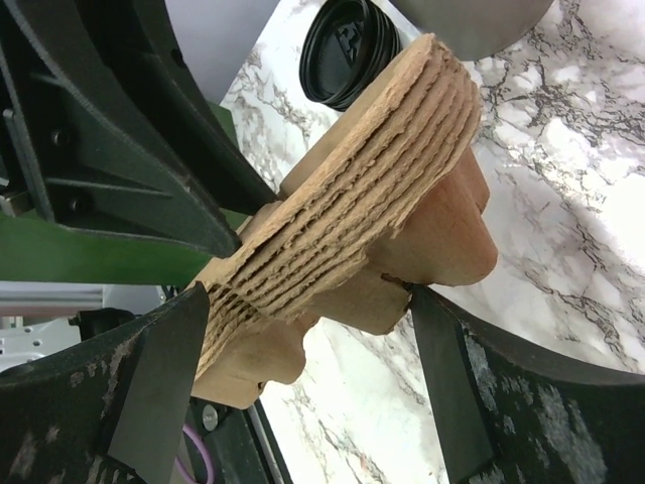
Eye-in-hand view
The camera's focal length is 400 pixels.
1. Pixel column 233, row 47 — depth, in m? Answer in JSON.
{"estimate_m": 0.523}
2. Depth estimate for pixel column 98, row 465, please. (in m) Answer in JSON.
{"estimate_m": 0.078}
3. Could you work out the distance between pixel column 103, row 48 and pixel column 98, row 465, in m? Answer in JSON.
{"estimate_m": 0.137}
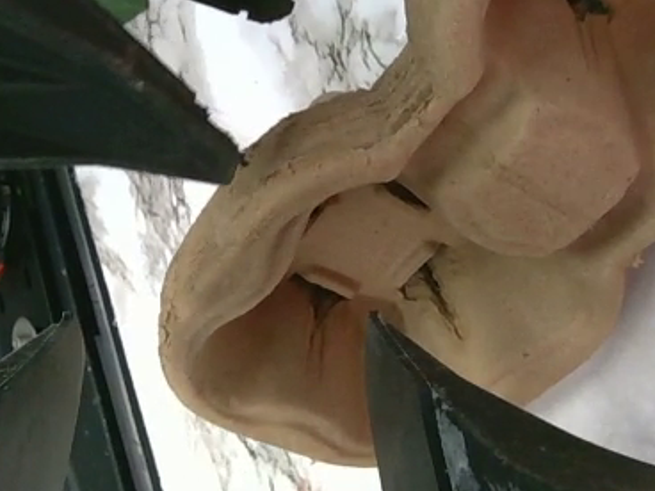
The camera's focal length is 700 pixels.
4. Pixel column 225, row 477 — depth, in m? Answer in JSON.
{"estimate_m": 0.310}
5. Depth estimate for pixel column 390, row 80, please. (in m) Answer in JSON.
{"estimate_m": 0.155}
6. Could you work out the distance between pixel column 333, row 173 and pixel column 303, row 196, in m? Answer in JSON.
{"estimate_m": 0.009}
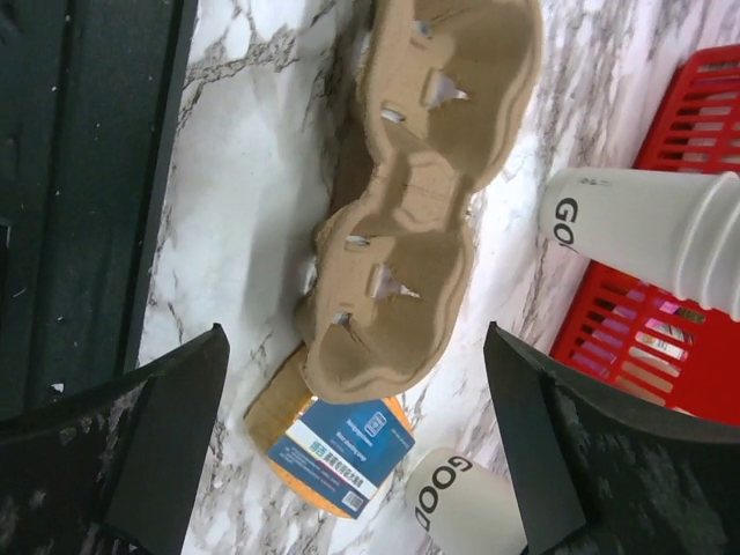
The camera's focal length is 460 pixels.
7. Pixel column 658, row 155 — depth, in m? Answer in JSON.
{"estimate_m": 0.428}
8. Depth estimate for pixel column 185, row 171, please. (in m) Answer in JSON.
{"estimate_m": 0.183}
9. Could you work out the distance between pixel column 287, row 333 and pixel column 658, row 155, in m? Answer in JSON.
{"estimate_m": 0.396}
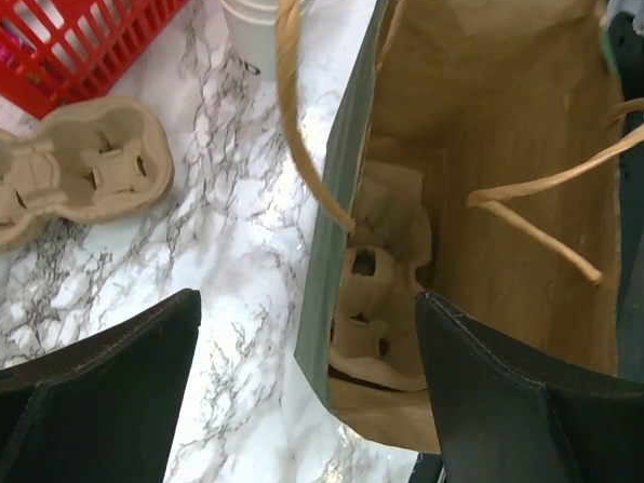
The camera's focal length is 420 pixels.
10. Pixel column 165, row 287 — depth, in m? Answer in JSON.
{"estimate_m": 0.406}
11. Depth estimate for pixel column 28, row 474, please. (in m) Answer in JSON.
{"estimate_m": 0.065}
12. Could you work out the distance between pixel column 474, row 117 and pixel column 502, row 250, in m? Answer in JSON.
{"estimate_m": 0.111}
